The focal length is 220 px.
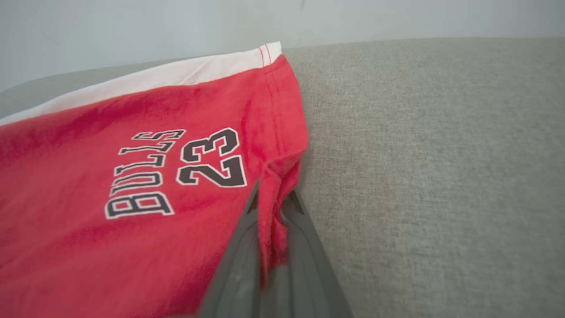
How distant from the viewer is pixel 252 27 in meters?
0.37

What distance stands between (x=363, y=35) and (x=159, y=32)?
0.38 m

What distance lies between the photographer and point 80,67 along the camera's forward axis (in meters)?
0.52

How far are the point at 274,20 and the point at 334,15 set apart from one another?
0.10 metres

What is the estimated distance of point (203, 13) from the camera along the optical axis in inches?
14.63

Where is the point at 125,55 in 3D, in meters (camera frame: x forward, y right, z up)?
(0.468, -0.353, 0.270)

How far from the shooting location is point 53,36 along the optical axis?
1.516 feet

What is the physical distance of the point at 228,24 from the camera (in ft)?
1.24

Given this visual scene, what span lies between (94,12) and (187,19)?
0.675 ft

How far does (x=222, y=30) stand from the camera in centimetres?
38.6

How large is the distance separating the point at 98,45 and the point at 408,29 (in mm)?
622

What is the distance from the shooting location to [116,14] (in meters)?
0.40

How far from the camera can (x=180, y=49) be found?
43.2 cm

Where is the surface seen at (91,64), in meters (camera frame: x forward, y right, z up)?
(0.503, -0.468, 0.272)

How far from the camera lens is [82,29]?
0.44 m

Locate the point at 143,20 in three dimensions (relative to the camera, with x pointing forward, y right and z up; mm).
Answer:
(401, -271, 301)
